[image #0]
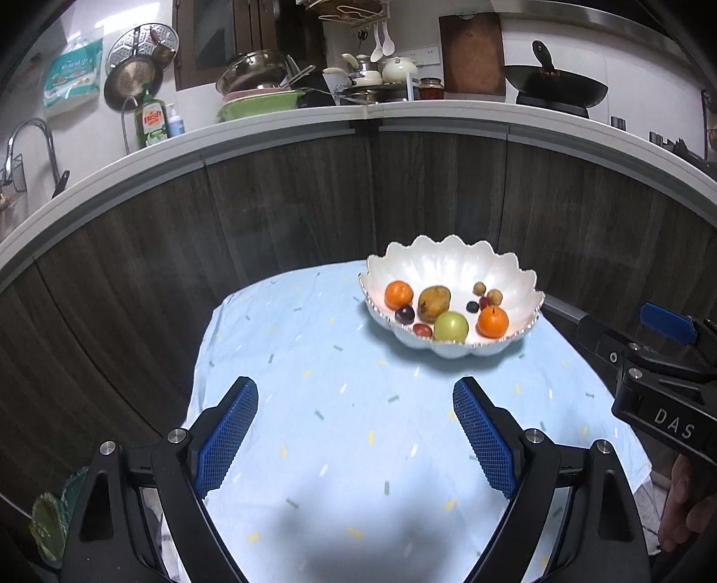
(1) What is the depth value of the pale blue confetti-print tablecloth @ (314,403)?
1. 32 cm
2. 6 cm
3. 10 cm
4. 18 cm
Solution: 1. 32 cm
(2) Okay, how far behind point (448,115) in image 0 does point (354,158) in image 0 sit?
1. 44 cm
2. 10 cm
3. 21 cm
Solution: 3. 21 cm
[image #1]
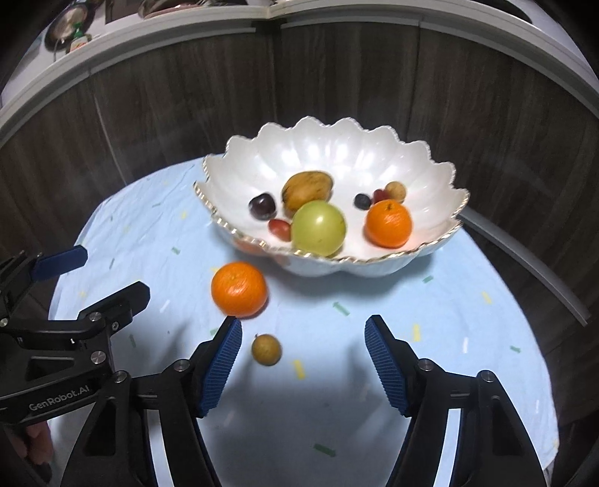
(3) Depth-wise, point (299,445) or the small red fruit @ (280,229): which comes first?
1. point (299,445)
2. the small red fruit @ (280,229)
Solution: 1. point (299,445)
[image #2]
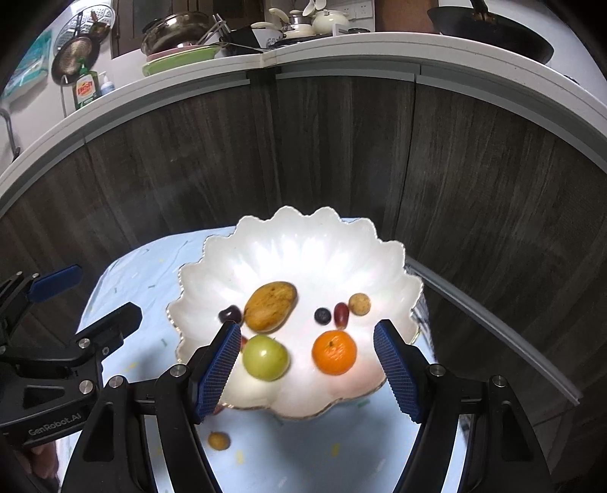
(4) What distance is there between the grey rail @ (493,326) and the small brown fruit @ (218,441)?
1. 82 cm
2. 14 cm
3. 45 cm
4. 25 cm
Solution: 3. 45 cm
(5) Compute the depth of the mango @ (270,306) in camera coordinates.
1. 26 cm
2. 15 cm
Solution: 1. 26 cm
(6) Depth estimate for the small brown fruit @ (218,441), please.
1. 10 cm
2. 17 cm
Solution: 2. 17 cm
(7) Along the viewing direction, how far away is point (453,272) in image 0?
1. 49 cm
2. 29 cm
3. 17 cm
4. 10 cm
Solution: 1. 49 cm
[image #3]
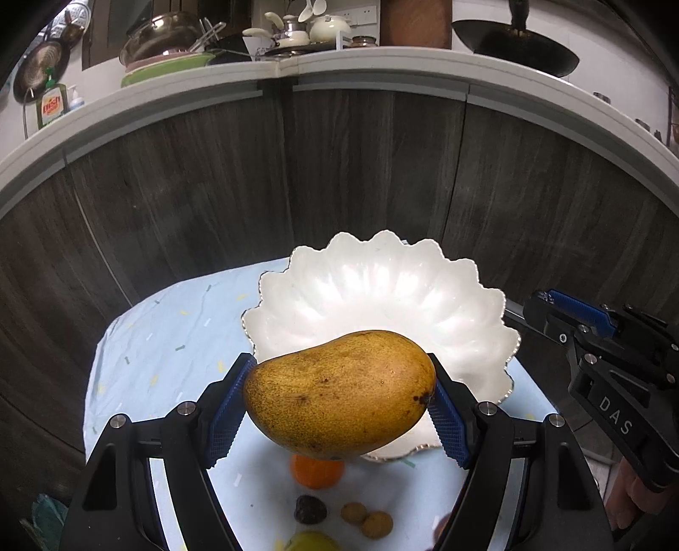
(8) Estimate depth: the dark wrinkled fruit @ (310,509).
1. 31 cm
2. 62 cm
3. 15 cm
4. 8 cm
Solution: 3. 15 cm
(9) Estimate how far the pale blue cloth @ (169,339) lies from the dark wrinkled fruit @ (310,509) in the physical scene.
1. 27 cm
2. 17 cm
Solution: 1. 27 cm
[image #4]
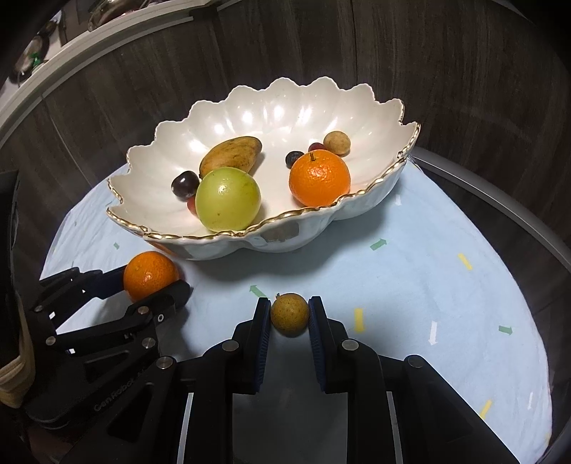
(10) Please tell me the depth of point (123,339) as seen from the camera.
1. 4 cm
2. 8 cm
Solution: 2. 8 cm
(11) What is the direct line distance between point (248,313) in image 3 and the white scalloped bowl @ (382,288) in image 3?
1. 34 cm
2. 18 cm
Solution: 2. 18 cm
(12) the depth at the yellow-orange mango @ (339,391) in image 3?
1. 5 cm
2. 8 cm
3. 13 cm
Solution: 2. 8 cm
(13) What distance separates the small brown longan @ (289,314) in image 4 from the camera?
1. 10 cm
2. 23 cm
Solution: 1. 10 cm
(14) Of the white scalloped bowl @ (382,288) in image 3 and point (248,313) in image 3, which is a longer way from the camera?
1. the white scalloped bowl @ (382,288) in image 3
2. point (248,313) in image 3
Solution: 1. the white scalloped bowl @ (382,288) in image 3
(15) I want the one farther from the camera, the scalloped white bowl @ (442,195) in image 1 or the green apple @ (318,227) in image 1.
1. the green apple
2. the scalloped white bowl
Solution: 2. the scalloped white bowl
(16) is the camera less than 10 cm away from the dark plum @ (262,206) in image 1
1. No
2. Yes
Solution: 1. No
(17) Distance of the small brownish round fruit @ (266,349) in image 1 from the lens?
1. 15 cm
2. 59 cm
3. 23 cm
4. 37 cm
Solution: 1. 15 cm
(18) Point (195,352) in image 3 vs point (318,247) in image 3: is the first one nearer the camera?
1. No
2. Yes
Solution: 2. Yes
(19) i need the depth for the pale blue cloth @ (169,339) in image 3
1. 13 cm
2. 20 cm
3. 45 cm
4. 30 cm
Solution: 4. 30 cm
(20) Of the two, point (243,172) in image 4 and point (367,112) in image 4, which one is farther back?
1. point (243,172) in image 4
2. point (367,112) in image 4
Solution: 2. point (367,112) in image 4
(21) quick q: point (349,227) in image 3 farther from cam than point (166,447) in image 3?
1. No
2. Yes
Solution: 2. Yes
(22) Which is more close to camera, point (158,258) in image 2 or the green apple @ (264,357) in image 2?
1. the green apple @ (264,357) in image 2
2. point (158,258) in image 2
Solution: 1. the green apple @ (264,357) in image 2
